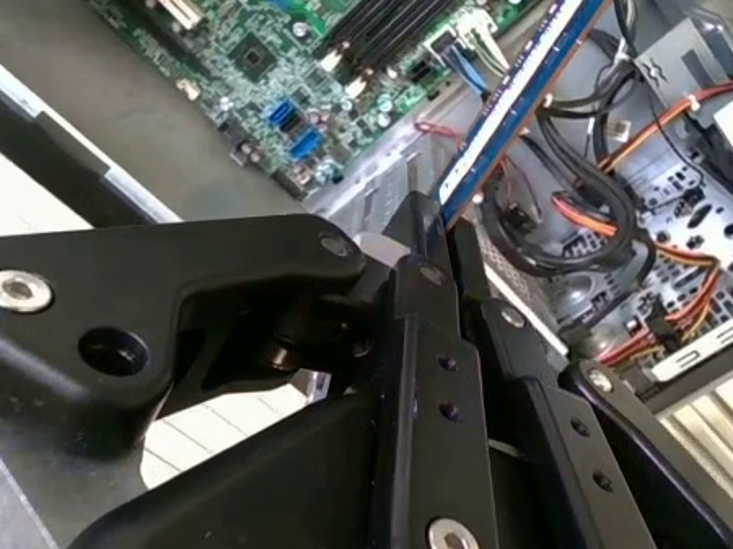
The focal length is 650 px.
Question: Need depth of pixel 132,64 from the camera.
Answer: I'd estimate 14.9 in.

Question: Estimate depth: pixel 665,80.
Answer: The camera is 13.4 in from pixel 665,80.

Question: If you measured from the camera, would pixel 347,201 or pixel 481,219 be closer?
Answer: That would be pixel 481,219.

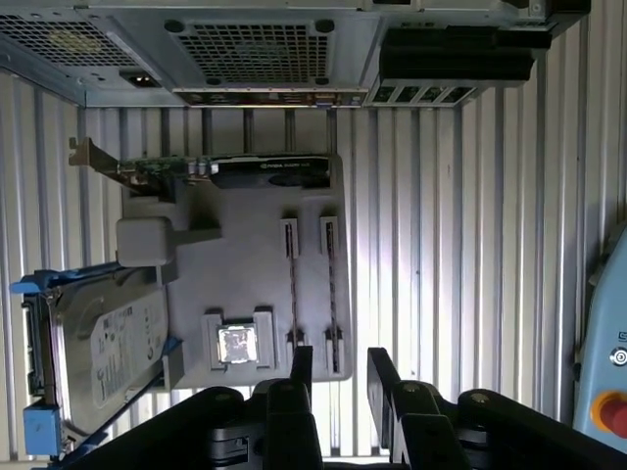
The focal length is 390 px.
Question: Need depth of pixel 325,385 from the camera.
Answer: I'd estimate 14.8 in.

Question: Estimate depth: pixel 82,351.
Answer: The camera is 9.4 in from pixel 82,351.

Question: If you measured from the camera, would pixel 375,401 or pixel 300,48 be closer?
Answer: That would be pixel 375,401.

